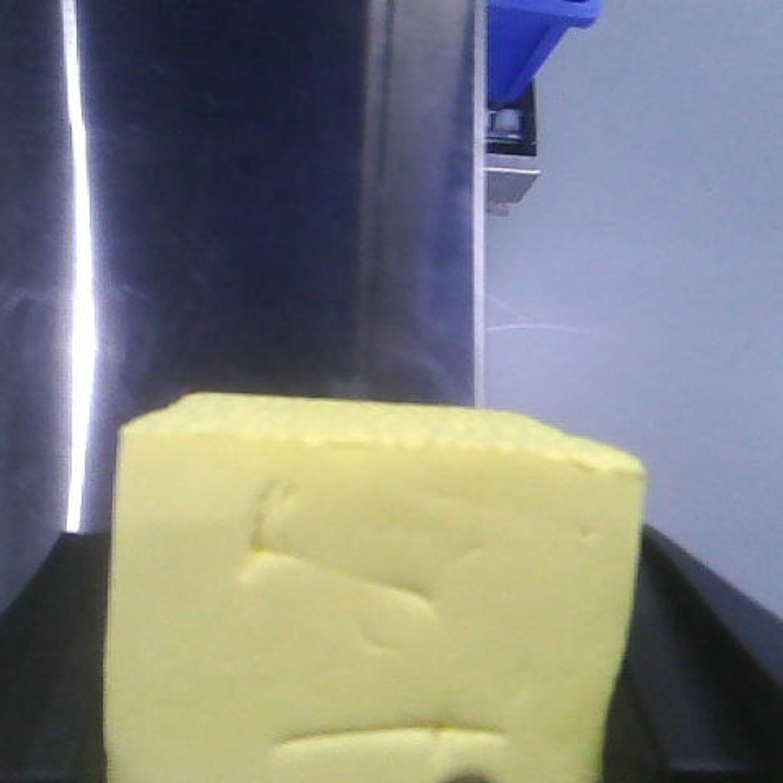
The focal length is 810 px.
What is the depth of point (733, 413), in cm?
101.2
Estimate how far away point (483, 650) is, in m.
0.09
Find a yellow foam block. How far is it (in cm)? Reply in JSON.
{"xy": [364, 591], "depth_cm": 8.5}
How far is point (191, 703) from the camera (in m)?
0.08
